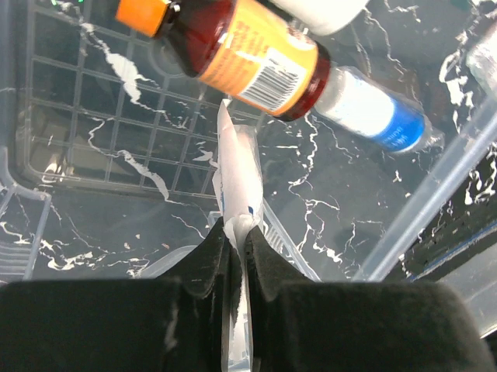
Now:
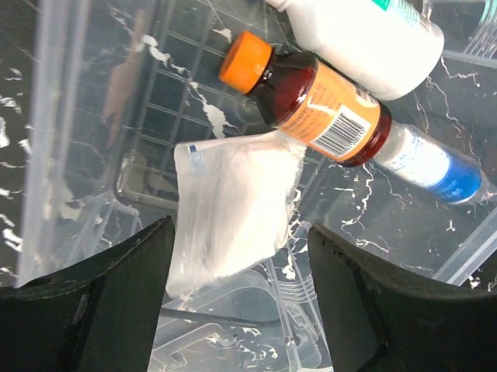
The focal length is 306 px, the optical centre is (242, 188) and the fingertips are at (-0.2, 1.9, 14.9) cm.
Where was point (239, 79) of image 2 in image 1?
[140, 13]
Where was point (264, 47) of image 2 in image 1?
out of view
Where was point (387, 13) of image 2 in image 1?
out of view
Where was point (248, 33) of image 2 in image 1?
out of view
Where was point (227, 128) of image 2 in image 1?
[141, 83]
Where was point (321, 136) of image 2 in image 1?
[250, 87]
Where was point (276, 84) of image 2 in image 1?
[188, 22]
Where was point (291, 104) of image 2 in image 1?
[209, 48]
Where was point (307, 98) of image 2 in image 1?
[226, 40]
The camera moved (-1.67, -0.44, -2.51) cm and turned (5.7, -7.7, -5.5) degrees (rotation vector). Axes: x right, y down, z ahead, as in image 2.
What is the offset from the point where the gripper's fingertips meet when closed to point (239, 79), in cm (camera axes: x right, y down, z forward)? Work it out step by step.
Same point in image 1: (140, 13)
Lens distortion: small
Corrected for the turn = (140, 13) rotated by (-5.7, 7.7, 5.5) degrees = (202, 50)
Disparity in x = 202 - 239 = -37 px
Pixels from centre = 202 - 242 = -40 px
Depth = (focal length * move right - pixels from centre * move ahead) / disparity = (306 * (-1.67) - (-40) * (-2.51)) / (-37) = (-511.02 - 100.4) / (-37) = -611.42 / (-37) = 16.5 cm
Right of the camera = (x - centre x) * depth / focal length = (239 - 242) * 16.5 / 306 = -0.2 cm
Down from the camera = (y - centre y) * depth / focal length = (79 - 188) * 16.5 / 306 = -5.9 cm
From the fingertips = (right, down, depth) - fingertips = (-0.2, -5.9, 16.5) - (-0.2, 1.9, 14.9) = (0.0, -7.8, 1.6) cm
Would closing now pinch that exact spot? no
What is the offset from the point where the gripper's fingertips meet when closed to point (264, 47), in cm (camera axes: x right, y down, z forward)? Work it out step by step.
Same point in image 1: out of view, so can't triangulate
Estimated depth ~ 15.2 cm
Right of the camera = (x - centre x) * depth / focal length = (264 - 242) * 15.2 / 306 = 1.1 cm
Down from the camera = (y - centre y) * depth / focal length = (47 - 188) * 15.2 / 306 = -7.0 cm
From the fingertips = (right, down, depth) - fingertips = (1.1, -7.0, 15.2) - (-0.2, 1.9, 14.9) = (1.3, -8.9, 0.3) cm
Would closing now pinch that exact spot? no
